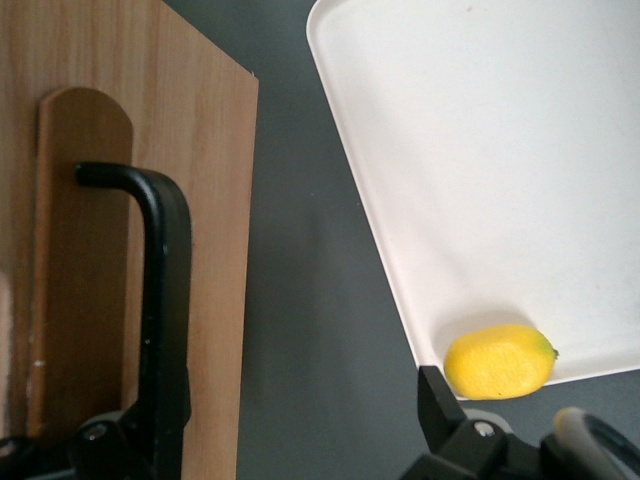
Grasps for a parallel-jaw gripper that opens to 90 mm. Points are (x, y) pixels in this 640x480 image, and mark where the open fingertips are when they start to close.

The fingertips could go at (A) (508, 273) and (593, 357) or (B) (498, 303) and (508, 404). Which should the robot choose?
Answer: B

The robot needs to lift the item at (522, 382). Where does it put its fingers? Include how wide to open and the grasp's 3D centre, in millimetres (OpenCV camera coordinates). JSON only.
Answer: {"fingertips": [[487, 309], [507, 400]], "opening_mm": 76, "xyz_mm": [140, 93, 310]}

